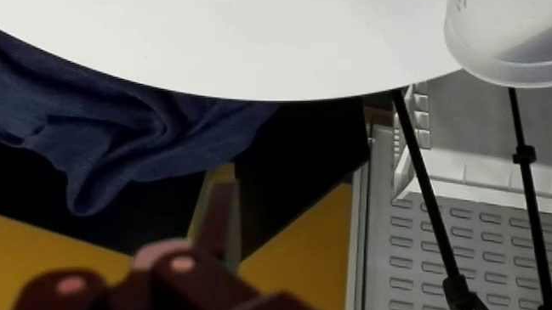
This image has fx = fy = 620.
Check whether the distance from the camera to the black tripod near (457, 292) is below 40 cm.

no

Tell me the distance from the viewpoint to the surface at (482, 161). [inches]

52.7 in

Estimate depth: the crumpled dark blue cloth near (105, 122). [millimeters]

735 mm

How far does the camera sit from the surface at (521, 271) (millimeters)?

1530 mm

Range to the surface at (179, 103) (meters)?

0.737 m

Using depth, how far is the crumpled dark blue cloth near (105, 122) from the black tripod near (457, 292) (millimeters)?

505 mm

